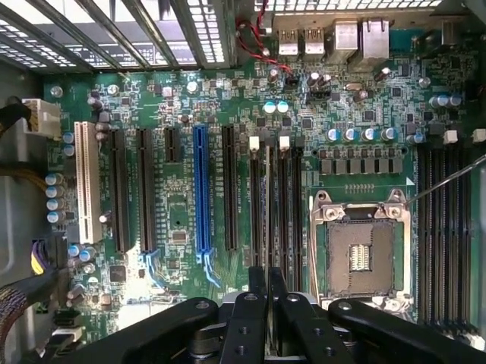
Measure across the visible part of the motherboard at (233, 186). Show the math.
Physical span ~ 29.3 cm
Edges: (51, 198), (449, 173)
Span in the image = sqrt((449 - 51)**2 + (198 - 173)**2) = 399 px
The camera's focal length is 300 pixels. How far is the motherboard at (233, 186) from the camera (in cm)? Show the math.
Distance = focal length * physical span / span in the image = 300 * 29.3 / 399 = 22.0 cm
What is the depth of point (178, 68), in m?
0.217
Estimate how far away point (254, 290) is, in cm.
11.8
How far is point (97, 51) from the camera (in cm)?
18.6
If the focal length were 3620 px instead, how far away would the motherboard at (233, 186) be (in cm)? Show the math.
Distance = focal length * physical span / span in the image = 3620 * 29.3 / 399 = 265.8 cm
